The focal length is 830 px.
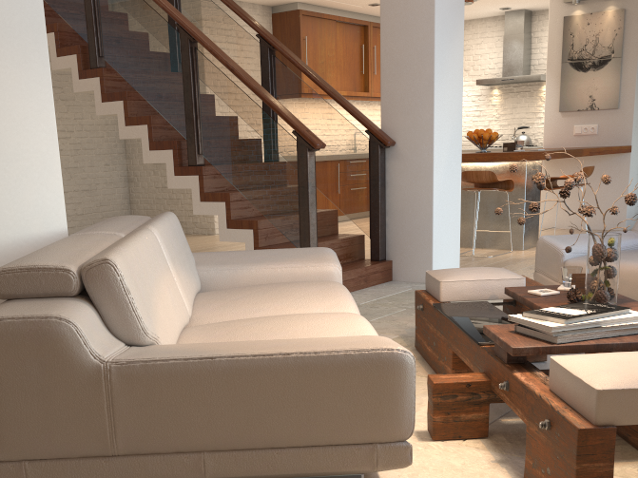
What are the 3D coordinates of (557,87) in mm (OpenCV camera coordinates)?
(2695, -1669, 9928)

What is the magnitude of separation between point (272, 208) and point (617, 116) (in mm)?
5233

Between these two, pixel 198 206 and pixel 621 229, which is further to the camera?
pixel 621 229

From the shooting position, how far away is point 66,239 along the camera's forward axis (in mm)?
2951

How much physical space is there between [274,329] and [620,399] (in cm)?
115

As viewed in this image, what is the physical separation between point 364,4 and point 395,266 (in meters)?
6.04

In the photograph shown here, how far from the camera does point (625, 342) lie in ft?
8.68

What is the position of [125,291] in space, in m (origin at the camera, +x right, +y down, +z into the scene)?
(-0.53, 0.14, 2.27)

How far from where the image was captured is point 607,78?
9.58 metres

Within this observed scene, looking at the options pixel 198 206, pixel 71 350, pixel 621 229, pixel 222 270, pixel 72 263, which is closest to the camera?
pixel 71 350

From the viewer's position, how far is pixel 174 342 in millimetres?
2621

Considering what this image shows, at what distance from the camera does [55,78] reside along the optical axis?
10.5m

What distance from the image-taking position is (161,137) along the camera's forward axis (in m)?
6.54

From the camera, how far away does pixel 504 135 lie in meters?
13.2

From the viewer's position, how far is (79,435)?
2.03 metres

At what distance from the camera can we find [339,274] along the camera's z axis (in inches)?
158

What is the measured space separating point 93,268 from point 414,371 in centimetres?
91

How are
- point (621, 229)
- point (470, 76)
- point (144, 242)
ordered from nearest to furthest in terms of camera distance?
1. point (144, 242)
2. point (621, 229)
3. point (470, 76)

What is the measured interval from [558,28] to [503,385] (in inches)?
315

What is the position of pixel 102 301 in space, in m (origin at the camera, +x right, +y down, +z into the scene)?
(-0.59, 0.17, 2.25)

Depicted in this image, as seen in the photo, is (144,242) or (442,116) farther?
(442,116)

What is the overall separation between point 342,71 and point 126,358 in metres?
10.4

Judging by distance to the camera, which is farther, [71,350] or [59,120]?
[59,120]
